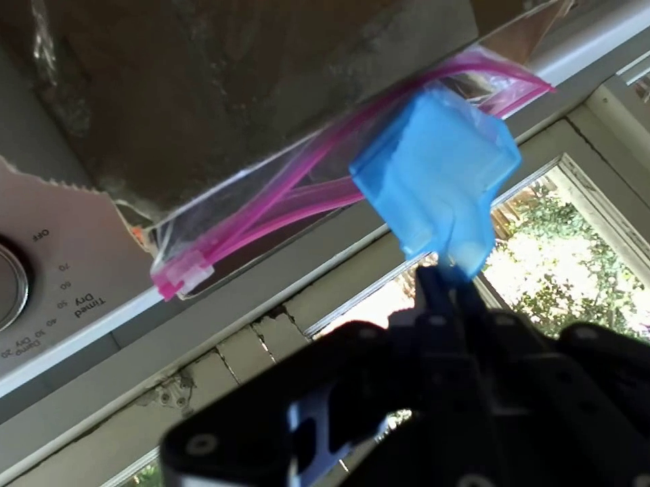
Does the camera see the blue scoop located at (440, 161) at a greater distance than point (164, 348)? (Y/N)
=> N
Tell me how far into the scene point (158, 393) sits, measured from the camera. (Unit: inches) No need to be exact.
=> It's roughly 23 inches from the lens.
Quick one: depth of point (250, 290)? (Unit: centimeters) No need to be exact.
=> About 60 centimeters from the camera.
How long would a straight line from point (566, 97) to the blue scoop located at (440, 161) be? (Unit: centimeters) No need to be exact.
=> It comes to 67 centimeters.
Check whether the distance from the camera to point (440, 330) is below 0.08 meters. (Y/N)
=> N
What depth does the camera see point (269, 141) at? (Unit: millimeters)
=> Maybe 183 millimeters.
